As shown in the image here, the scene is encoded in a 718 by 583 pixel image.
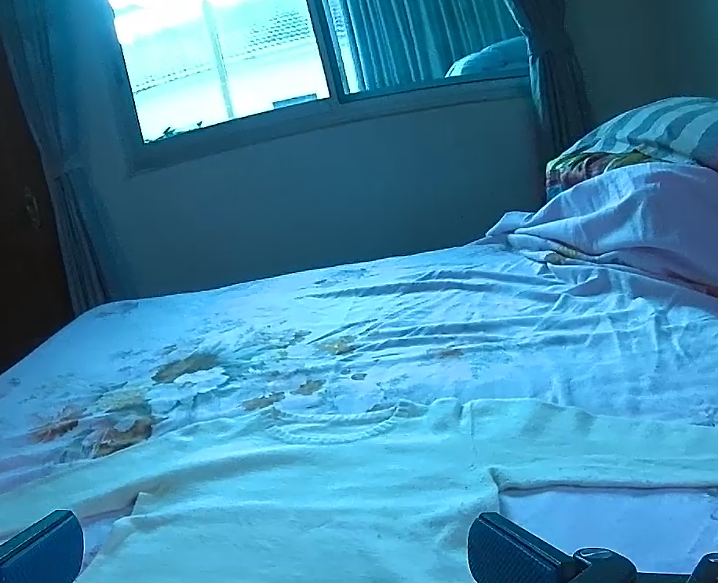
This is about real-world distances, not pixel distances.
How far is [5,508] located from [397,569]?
1.658 ft

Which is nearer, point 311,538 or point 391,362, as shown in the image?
point 311,538

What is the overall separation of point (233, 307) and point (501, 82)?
142.9cm

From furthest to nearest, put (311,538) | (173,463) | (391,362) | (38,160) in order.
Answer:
(38,160), (391,362), (173,463), (311,538)

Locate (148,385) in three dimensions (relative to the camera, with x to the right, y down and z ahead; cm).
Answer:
(-35.1, 15.4, 92.6)

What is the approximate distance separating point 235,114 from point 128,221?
62.9 centimetres

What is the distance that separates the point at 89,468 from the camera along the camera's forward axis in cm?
66.6

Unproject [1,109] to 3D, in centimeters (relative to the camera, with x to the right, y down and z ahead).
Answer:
(-152.0, -86.4, 214.9)

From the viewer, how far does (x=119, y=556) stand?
1.547 ft

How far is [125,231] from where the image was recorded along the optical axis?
2.281m

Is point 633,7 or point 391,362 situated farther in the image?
point 633,7

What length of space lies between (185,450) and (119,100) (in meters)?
1.960

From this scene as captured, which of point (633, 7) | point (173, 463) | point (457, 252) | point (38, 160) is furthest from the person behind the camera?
point (38, 160)

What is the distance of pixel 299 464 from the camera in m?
0.600

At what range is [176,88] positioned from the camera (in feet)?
7.660

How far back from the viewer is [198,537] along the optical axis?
0.487 m

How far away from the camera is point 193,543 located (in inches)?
18.96

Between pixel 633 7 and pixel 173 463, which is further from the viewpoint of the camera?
pixel 633 7

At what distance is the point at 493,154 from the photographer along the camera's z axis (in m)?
2.140

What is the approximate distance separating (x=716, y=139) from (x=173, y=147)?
195.0 cm

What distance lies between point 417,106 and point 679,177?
138.1cm

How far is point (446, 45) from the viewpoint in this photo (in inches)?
88.92

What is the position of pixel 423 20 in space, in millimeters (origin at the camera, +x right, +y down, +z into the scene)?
(292, -1122, 2235)
